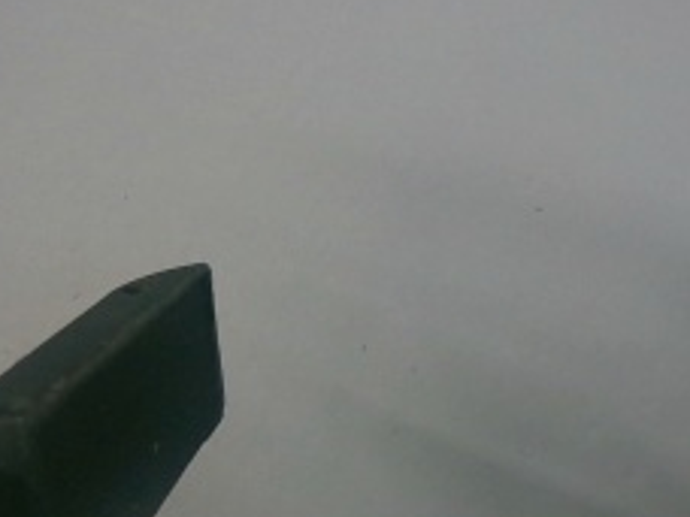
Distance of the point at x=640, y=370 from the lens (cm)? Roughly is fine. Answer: 13 centimetres
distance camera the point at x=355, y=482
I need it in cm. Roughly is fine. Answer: 14 centimetres
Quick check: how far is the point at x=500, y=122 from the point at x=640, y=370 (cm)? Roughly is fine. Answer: 7 centimetres
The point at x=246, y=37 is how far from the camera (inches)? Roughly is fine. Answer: 8 inches
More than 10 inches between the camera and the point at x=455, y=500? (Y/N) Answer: N
